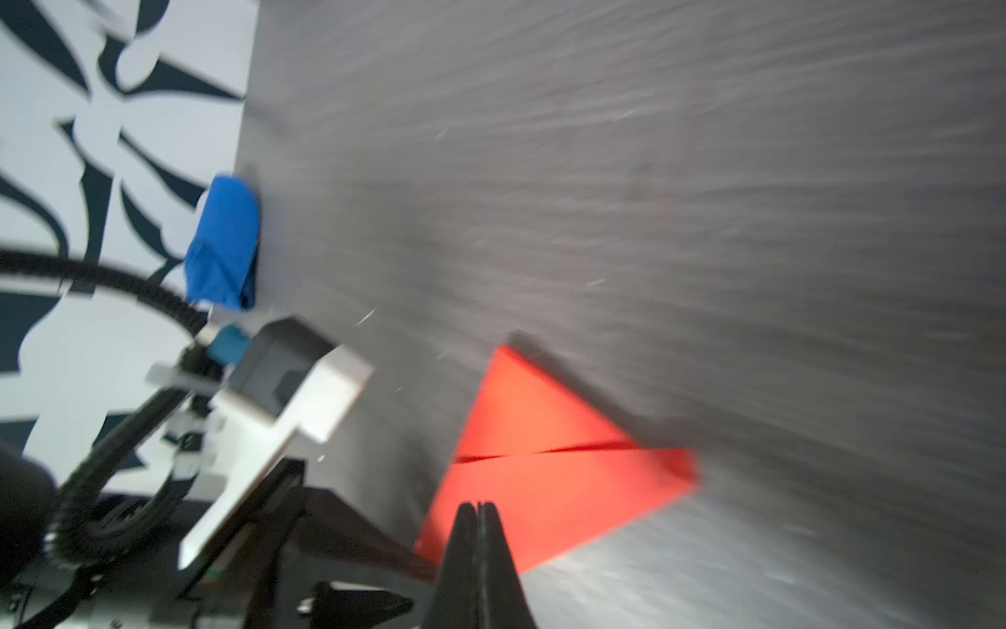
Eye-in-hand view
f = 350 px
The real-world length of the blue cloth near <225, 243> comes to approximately 14.8 cm.
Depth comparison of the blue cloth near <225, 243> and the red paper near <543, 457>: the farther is the blue cloth.
